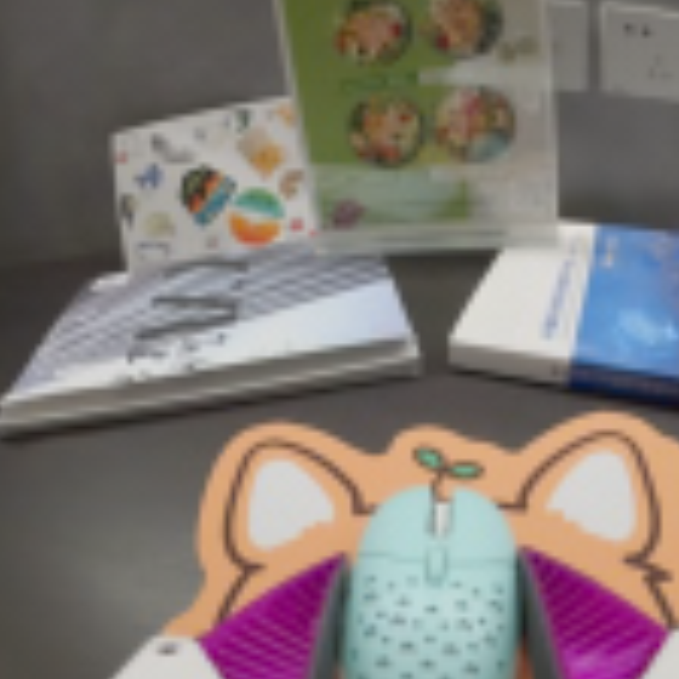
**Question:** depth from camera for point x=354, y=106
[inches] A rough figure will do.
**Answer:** 16 in.

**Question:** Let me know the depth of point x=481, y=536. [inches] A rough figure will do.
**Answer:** 6 in.

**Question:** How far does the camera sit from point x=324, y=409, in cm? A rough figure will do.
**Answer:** 30 cm.

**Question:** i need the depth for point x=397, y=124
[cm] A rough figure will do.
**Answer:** 40 cm.

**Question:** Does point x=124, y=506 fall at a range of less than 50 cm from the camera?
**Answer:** Yes.

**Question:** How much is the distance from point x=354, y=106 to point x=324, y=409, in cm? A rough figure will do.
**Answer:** 25 cm.

